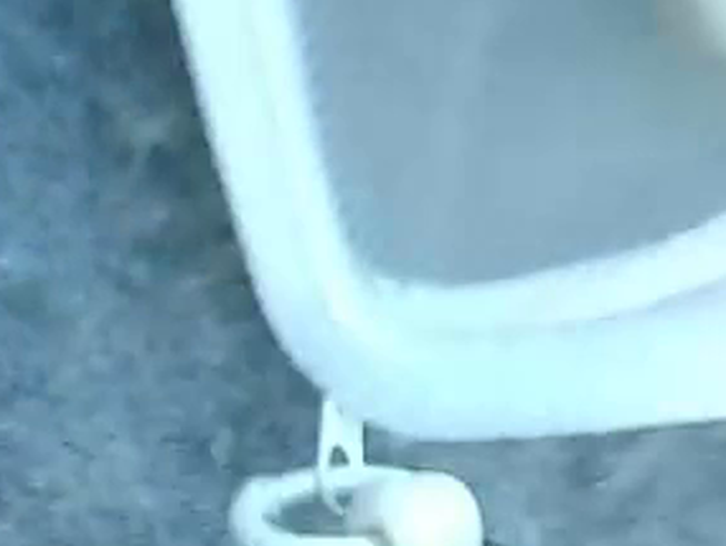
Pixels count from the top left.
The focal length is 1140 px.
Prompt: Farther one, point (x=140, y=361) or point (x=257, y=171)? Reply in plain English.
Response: In terms of distance to the camera, between point (x=140, y=361) and point (x=257, y=171) the larger belongs to point (x=140, y=361).

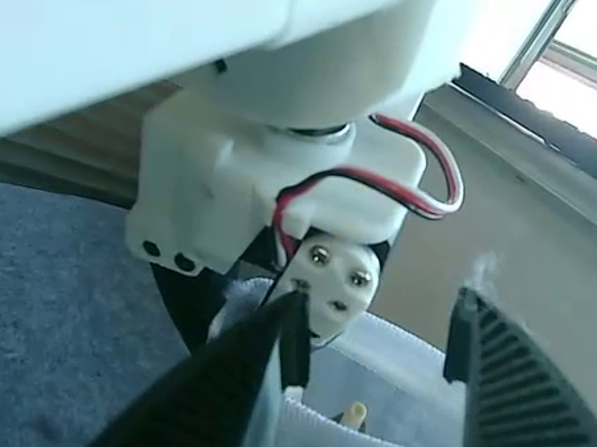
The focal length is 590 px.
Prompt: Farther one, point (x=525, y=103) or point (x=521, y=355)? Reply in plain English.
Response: In terms of distance to the camera, between point (x=525, y=103) and point (x=521, y=355) the larger belongs to point (x=525, y=103).

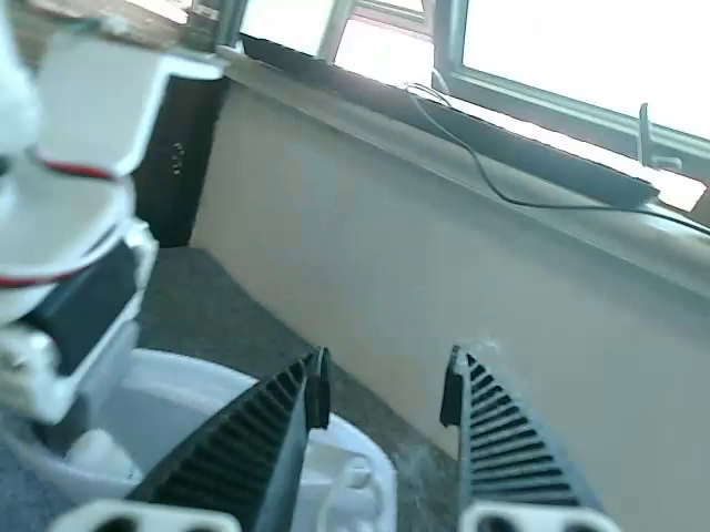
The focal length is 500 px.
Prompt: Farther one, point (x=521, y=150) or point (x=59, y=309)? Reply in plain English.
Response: In terms of distance to the camera, between point (x=521, y=150) and point (x=59, y=309) the larger belongs to point (x=521, y=150).

